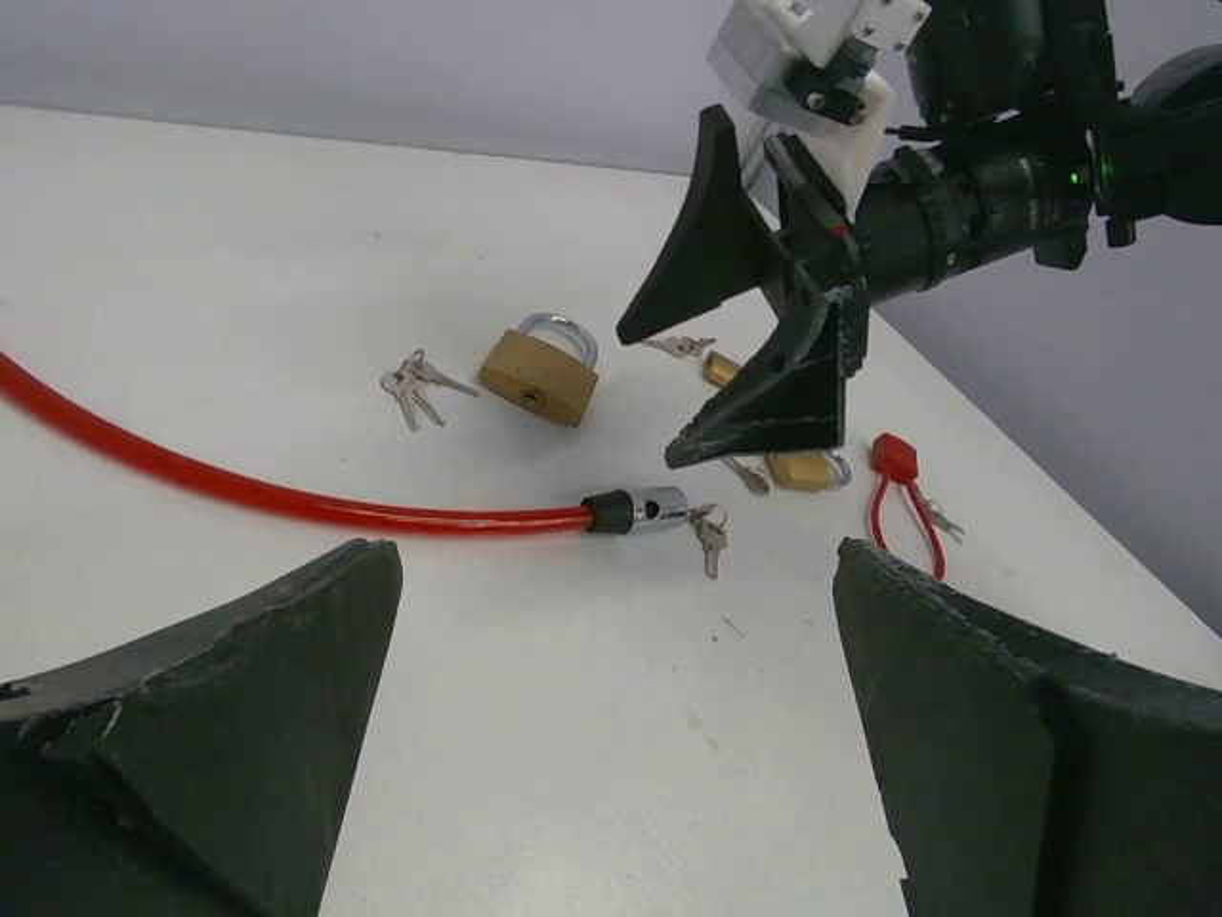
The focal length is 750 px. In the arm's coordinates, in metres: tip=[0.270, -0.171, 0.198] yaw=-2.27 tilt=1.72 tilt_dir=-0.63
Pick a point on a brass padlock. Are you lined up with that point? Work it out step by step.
Brass padlock: at (531, 373)
Going straight down, the gripper lands at: (399, 872)
Offset right in the picture ≈ 0.009 m
Offset up in the picture ≈ 0.274 m
Picture right, in the arm's axes = (cos(yaw), sin(yaw)) = (cos(-2.27), sin(-2.27)) = (-0.644, -0.765)
Picture up, in the arm's axes = (-sin(yaw), cos(yaw)) = (0.765, -0.644)
Move = offset right × picture right + offset up × picture up = 0.009 × (-0.644, -0.765) + 0.274 × (0.765, -0.644) = (0.204, -0.183) m
New position = tip + move = (0.270, -0.171) + (0.204, -0.183) = (0.474, -0.354) m
Length of the move = √(0.204² + (-0.183)²) = 0.274 m
Lined up (within 0.02 m)? 0.274 ≥ 0.02, so no
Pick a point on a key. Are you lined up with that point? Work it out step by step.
Key: at (749, 476)
Going straight down, the gripper lands at: (399, 872)
Offset right in the picture ≈ 0.170 m
Offset up in the picture ≈ 0.275 m
Picture right, in the arm's axes = (cos(yaw), sin(yaw)) = (cos(-2.27), sin(-2.27)) = (-0.644, -0.765)
Picture up, in the arm's axes = (-sin(yaw), cos(yaw)) = (0.765, -0.644)
Move = offset right × picture right + offset up × picture up = 0.170 × (-0.644, -0.765) + 0.275 × (0.765, -0.644) = (0.101, -0.307) m
New position = tip + move = (0.270, -0.171) + (0.101, -0.307) = (0.371, -0.478) m
Length of the move = √(0.101² + (-0.307)²) = 0.323 m
Lined up (within 0.02 m)? 0.323 ≥ 0.02, so no
